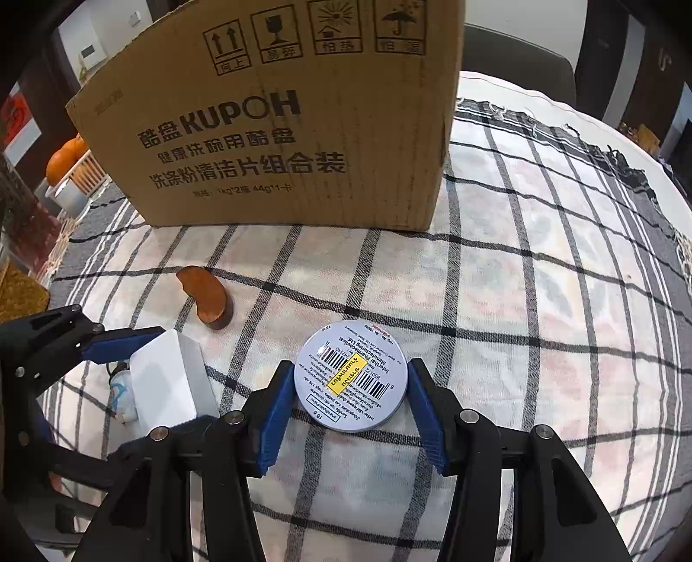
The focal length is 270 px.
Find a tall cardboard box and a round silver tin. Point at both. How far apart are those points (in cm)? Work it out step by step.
Tall cardboard box: at (281, 129), depth ~ 10.0 cm
Round silver tin: at (350, 376), depth ~ 10.7 cm
Difference in the image plane ~ 11.2 cm
Depth difference = 10.7 - 10.0 = 0.7 cm
Distance = sqrt(difference in the image plane**2 + depth difference**2) = sqrt(11.2**2 + 0.7**2) = 11.2 cm
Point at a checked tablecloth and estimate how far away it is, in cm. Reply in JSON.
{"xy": [519, 302], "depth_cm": 13.4}
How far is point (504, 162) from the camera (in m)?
0.19
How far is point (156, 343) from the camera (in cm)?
11.8
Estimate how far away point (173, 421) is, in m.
0.10
